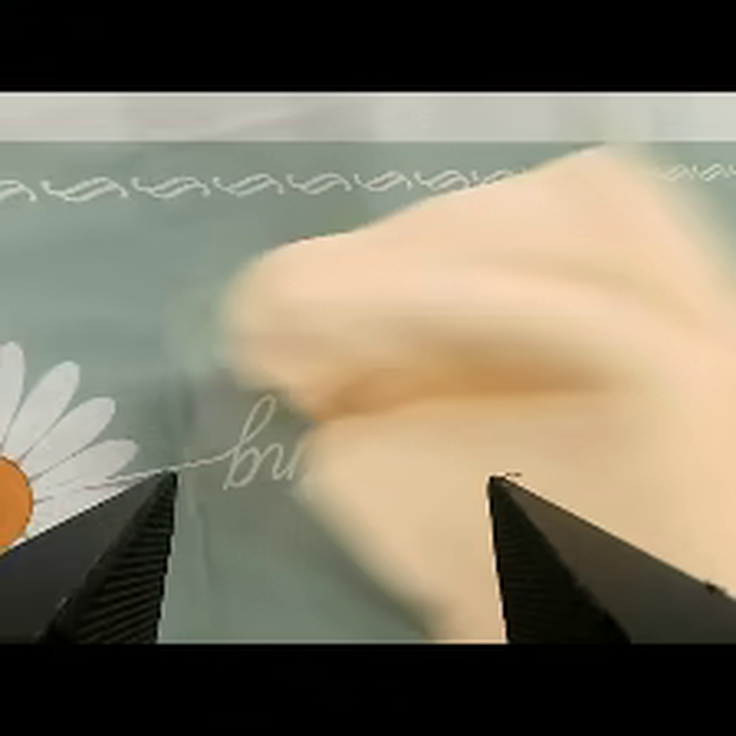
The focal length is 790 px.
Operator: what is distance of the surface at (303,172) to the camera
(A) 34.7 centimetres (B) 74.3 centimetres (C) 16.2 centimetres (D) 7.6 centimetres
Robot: A
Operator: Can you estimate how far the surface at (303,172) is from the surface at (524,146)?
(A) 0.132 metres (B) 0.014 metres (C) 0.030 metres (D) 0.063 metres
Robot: A
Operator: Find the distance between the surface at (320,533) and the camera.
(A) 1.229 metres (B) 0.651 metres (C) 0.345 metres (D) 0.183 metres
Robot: C
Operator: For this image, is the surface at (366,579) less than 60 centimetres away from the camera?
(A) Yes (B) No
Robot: A
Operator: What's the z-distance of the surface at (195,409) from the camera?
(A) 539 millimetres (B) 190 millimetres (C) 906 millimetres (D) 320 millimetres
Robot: D
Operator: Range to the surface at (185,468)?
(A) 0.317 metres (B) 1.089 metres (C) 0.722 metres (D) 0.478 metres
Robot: A
